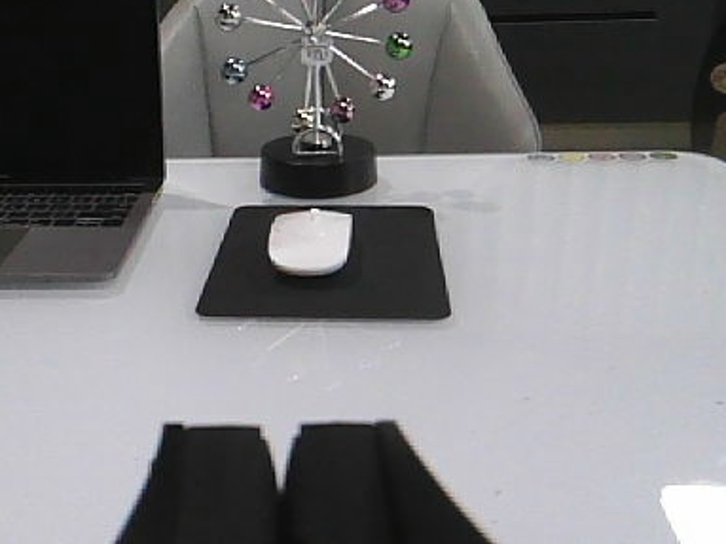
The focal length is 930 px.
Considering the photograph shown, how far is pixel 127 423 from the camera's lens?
18.88 inches

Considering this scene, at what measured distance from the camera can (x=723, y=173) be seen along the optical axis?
0.874 m

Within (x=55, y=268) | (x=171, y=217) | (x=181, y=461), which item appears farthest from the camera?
(x=171, y=217)

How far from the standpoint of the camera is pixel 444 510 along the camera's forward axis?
0.097 meters

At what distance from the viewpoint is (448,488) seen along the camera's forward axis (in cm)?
43.8

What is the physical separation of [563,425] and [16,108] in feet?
1.823

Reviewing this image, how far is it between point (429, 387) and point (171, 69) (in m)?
0.599

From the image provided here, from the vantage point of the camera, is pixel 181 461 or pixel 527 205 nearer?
pixel 181 461

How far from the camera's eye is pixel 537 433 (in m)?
0.482

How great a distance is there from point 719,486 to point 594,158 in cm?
51.9

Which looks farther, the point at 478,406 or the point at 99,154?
the point at 99,154

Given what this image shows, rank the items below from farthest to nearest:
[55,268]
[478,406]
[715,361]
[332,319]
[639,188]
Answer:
[639,188] → [55,268] → [332,319] → [715,361] → [478,406]

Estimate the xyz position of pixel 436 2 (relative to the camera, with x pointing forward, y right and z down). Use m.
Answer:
(1.039, 0.081, -0.298)

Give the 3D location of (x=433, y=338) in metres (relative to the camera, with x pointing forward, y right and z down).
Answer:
(0.575, 0.042, 0.040)

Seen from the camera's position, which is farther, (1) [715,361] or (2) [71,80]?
(2) [71,80]

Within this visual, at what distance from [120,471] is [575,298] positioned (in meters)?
0.323

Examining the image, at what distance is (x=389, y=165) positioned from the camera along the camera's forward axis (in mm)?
890

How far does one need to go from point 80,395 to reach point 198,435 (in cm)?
42.0

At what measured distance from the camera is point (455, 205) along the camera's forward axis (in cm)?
79.2

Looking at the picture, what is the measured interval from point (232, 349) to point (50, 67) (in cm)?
38.0

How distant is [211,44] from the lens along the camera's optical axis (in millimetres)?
1042

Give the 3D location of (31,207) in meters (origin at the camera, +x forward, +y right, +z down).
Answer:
(0.750, -0.274, -0.053)

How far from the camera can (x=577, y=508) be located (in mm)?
429
